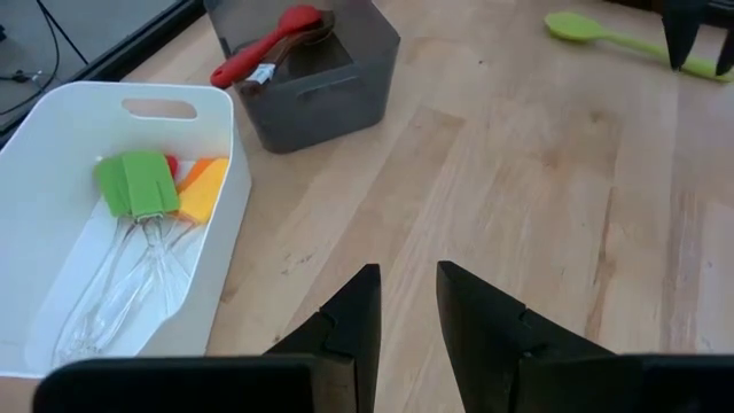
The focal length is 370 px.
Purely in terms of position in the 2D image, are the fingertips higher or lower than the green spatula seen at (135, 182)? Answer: lower
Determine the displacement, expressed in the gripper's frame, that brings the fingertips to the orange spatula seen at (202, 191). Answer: left: 0.144 meters / down: 0.031 meters / forward: 0.186 meters
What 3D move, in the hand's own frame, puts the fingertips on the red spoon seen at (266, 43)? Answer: left: 0.101 meters / up: 0.083 meters / forward: 0.255 meters
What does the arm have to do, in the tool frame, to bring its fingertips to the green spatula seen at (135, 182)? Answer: left: 0.190 meters / down: 0.021 meters / forward: 0.175 meters
